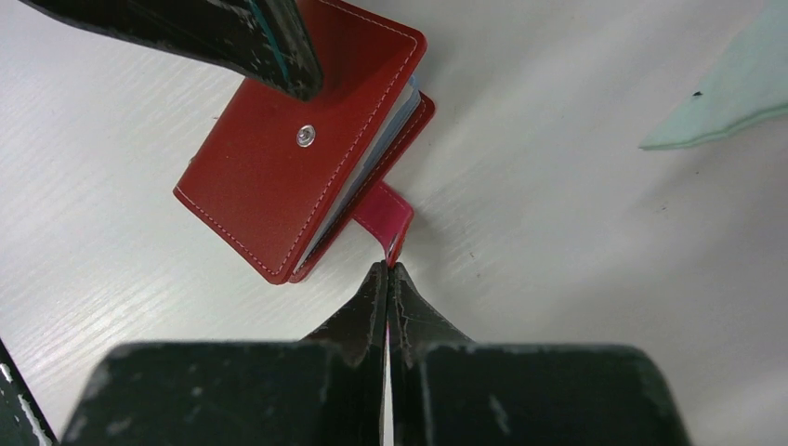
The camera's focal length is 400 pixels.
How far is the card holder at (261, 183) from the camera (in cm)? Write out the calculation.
Actual span ≈ 10.3 cm
Edges: (255, 268), (410, 28)
Span in pixels = √((410 − 255)² + (268 − 28)²) = 286 px
Distance from the camera = focal length × actual span ÷ span in pixels = 400 × 10.3 ÷ 286 = 14.4 cm
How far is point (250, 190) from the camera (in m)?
0.155
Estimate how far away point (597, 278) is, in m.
0.166
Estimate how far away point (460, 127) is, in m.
0.175
